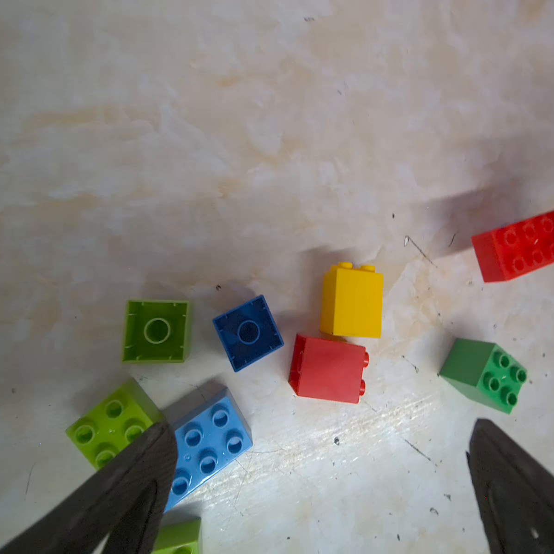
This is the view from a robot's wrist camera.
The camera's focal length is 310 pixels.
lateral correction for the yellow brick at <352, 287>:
right
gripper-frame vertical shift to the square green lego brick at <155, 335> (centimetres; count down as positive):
+2
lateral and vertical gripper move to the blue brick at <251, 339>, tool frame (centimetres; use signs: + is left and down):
+4, +3
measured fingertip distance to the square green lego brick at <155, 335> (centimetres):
12
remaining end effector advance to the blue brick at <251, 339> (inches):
3
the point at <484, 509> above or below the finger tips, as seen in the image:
below
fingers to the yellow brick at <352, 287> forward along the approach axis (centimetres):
10
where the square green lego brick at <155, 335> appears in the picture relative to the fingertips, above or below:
above
